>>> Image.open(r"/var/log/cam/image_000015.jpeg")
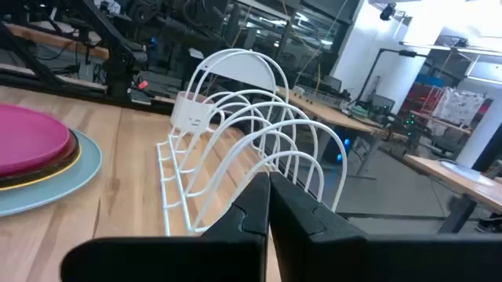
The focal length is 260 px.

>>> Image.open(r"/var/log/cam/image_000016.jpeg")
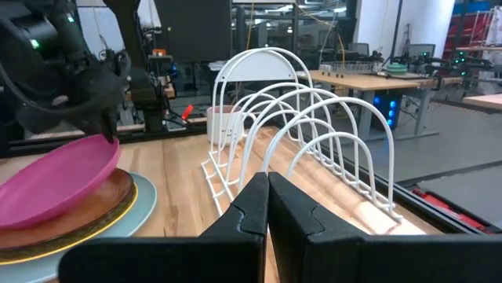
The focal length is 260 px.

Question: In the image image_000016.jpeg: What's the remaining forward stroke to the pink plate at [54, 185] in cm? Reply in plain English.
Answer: Estimated 26.3 cm.

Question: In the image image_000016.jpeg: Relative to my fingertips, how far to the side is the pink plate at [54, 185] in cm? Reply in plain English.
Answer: It's 32.9 cm left.

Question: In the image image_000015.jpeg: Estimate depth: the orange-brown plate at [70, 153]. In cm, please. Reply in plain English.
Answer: About 35.7 cm.

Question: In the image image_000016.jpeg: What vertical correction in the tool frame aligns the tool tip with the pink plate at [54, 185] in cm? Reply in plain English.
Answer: 15.8 cm down.

